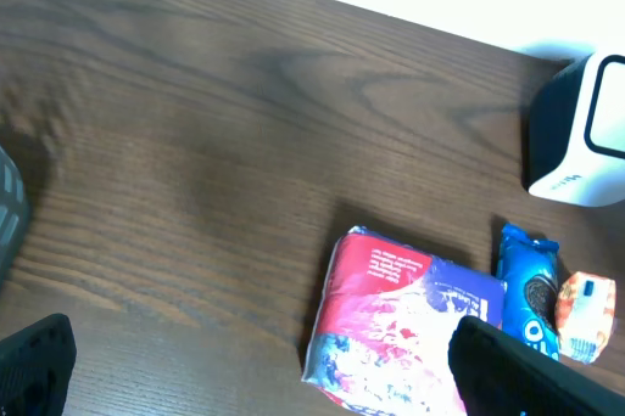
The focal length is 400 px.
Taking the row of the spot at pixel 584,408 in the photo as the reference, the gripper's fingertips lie above it.
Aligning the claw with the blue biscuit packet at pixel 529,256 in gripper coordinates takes 23 cm to the right and 12 cm down.
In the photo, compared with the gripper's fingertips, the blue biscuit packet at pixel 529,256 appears higher.
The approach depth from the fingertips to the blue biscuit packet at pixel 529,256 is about 21 cm.
